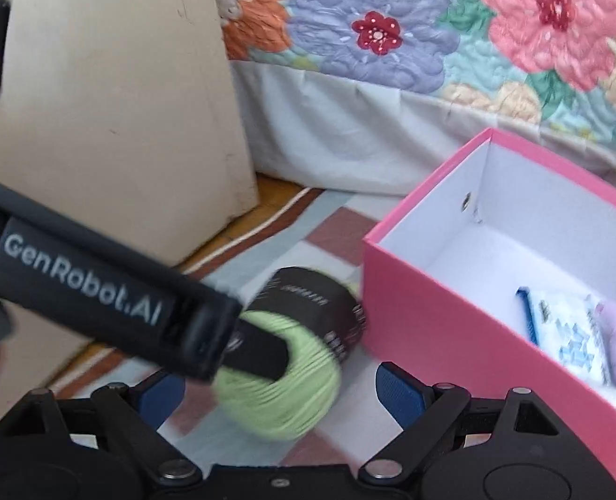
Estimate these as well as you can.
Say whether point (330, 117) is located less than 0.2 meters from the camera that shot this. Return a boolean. false
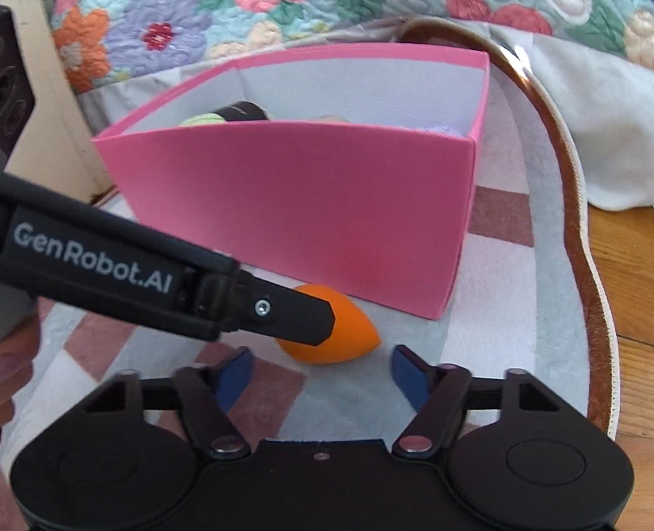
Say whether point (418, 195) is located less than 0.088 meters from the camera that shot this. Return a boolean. false
